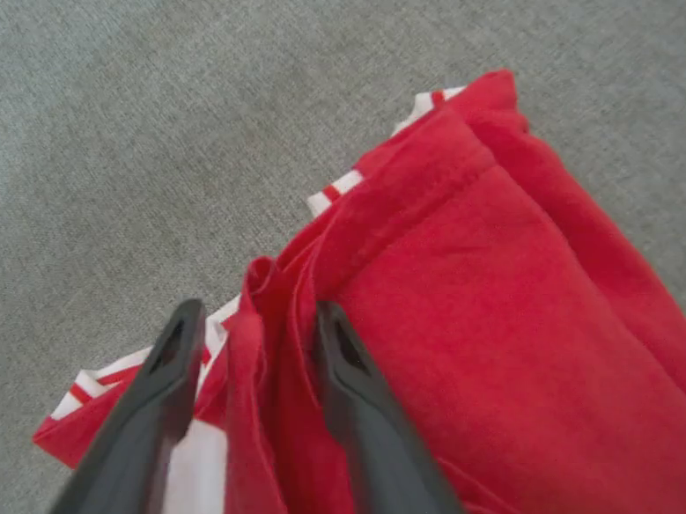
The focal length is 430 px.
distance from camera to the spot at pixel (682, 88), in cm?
15.2 centimeters

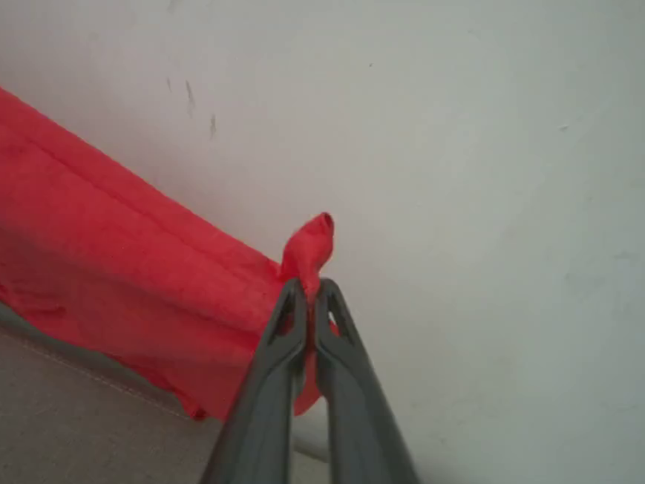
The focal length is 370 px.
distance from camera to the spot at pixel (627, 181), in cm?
19.8 centimeters

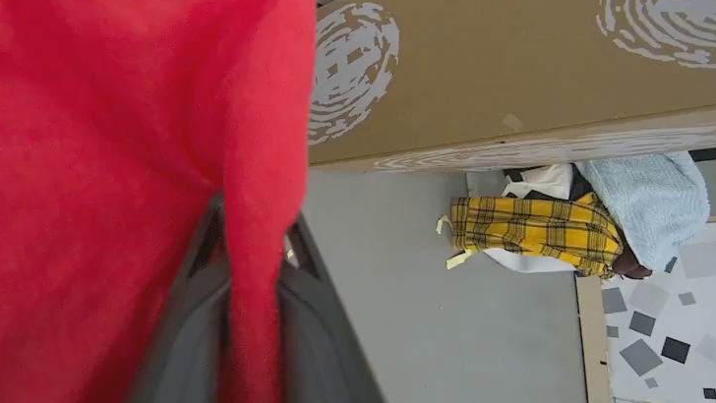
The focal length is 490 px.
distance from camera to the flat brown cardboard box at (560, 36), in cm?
50.8 centimeters

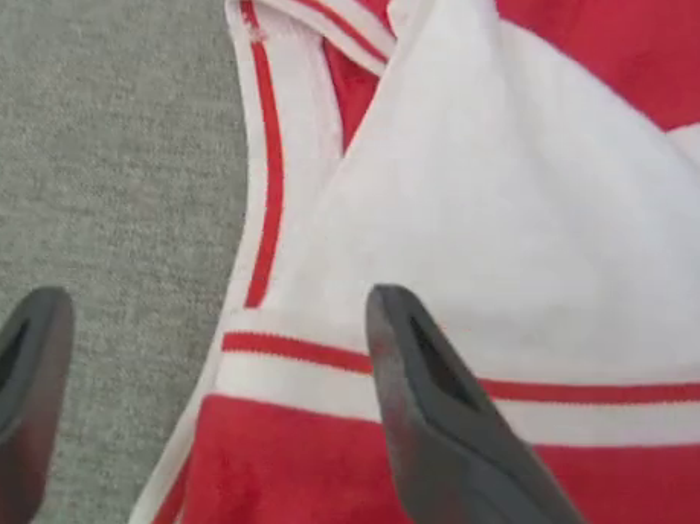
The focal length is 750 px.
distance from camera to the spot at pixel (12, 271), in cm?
15.6 centimeters

